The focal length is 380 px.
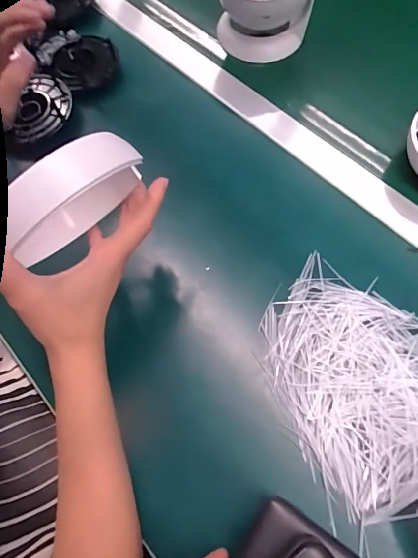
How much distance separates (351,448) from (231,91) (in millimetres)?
449

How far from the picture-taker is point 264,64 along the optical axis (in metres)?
0.492

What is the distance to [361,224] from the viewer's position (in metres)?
0.388

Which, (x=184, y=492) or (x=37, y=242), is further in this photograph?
(x=184, y=492)

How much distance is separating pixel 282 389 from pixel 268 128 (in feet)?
1.048

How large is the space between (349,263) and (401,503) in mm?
219

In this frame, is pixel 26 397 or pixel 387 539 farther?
pixel 26 397

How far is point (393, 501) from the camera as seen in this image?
28.3 cm

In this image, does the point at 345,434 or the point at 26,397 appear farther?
the point at 26,397

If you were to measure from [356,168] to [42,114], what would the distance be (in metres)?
0.365

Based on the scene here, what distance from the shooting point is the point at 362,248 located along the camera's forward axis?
0.389 metres

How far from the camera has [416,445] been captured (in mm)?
293

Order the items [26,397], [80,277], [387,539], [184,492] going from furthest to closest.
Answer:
1. [26,397]
2. [184,492]
3. [387,539]
4. [80,277]

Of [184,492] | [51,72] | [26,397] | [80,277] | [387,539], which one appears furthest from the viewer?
[51,72]

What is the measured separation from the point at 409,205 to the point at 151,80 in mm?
349

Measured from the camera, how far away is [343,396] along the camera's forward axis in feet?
1.019

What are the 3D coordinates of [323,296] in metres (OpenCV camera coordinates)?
(0.107, 0.016, 0.351)

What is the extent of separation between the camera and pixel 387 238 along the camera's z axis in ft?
1.222

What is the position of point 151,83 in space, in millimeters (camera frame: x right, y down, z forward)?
(-74, -251, 485)

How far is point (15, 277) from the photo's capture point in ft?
0.692

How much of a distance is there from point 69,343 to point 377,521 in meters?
0.257

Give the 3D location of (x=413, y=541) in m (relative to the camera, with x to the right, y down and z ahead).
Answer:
(0.150, 0.191, 0.276)

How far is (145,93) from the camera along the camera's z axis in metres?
0.485
